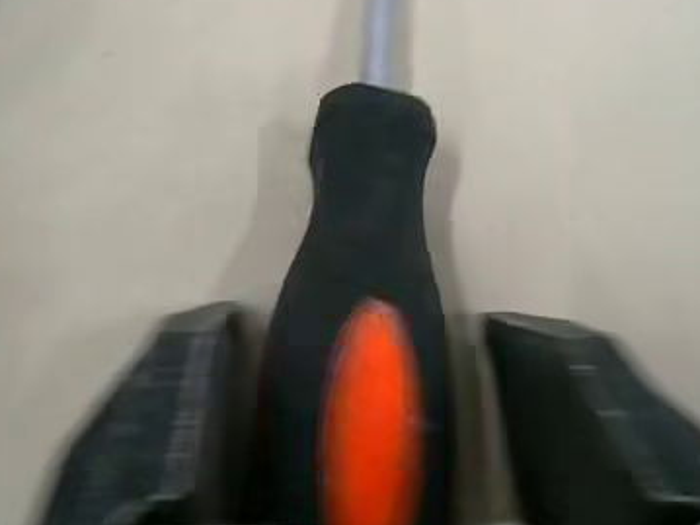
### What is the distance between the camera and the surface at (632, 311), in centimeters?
11.0 centimeters

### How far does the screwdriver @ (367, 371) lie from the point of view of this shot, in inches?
3.4 inches

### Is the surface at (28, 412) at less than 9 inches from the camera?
Yes

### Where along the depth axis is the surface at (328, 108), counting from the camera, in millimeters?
116 millimeters

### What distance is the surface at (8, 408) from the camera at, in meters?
0.099 meters

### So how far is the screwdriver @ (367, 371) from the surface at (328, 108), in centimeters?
4.6 centimeters

